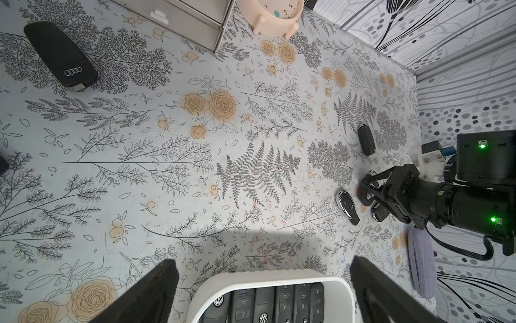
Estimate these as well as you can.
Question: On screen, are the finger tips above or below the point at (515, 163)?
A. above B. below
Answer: B

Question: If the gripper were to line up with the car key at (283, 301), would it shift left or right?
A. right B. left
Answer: A

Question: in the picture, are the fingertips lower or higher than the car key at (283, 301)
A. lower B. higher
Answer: B

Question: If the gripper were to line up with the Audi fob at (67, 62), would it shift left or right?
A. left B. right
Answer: A

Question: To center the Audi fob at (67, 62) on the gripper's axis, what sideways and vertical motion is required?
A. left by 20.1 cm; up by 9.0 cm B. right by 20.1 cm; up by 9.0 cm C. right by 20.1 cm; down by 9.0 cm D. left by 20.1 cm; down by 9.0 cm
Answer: A

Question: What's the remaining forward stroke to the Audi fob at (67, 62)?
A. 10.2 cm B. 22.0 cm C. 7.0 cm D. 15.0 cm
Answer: D

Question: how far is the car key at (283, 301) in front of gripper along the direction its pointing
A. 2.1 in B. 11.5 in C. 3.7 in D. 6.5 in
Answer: C

